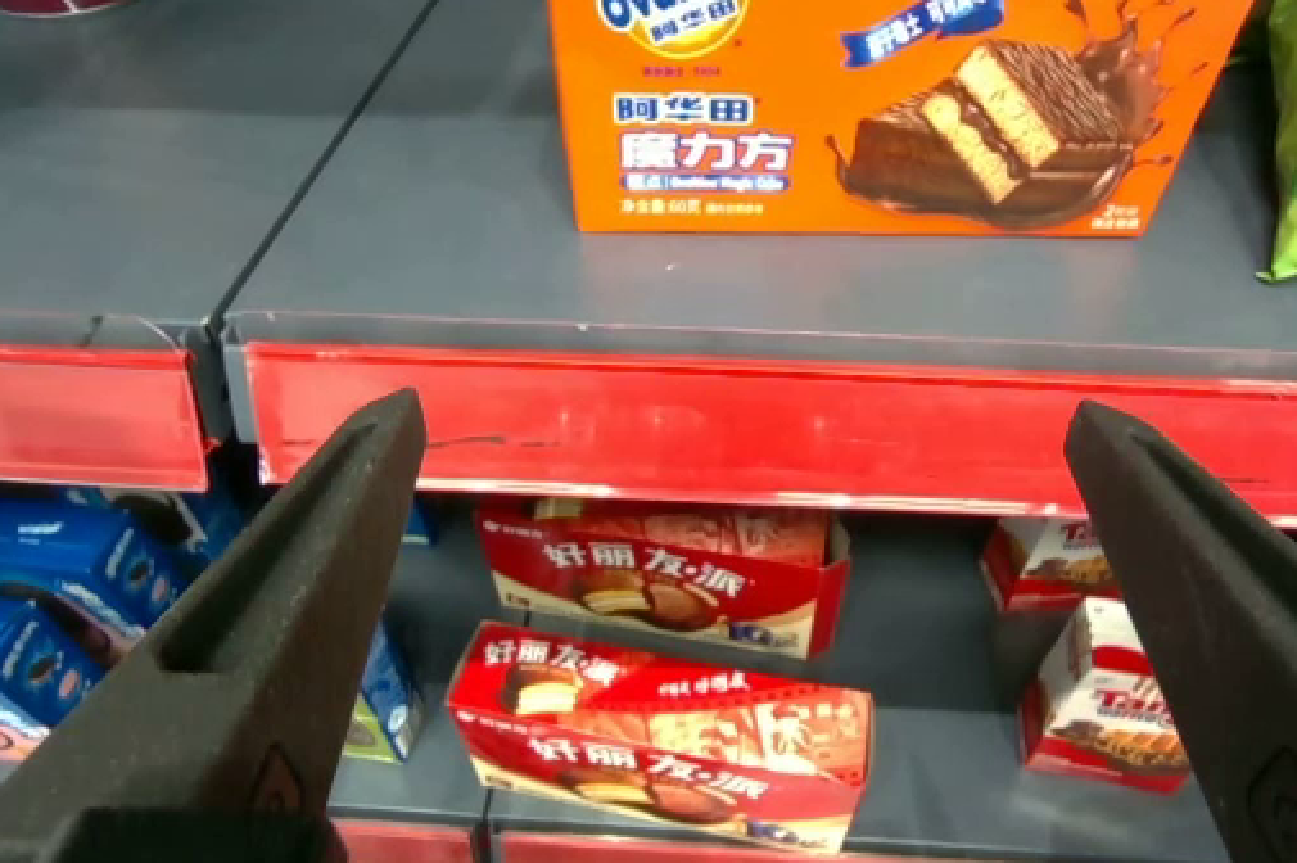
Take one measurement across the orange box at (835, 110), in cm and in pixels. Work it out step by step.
True size: about 17.7 cm
Edge pixels: (563, 110), (1200, 110)
Size in pixels = 1200 - 563 = 637 px
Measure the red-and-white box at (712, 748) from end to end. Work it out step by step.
True size: about 24.3 cm
Edge pixels: (448, 699), (864, 777)
Size in pixels = sqrt((864 - 448)^2 + (777 - 699)^2) = 423 px
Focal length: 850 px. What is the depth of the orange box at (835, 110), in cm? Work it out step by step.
Distance = focal length * true size / size in pixels = 850 * 17.7 / 637 = 23.6 cm
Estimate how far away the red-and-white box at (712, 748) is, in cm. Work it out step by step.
Distance = focal length * true size / size in pixels = 850 * 24.3 / 423 = 48.8 cm
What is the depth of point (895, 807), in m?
0.559
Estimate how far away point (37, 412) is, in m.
0.242
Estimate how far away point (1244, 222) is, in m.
0.271
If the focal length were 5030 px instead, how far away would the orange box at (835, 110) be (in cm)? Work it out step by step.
Distance = focal length * true size / size in pixels = 5030 * 17.7 / 637 = 139.8 cm
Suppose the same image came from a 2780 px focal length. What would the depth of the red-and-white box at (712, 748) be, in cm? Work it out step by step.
Distance = focal length * true size / size in pixels = 2780 * 24.3 / 423 = 159.7 cm
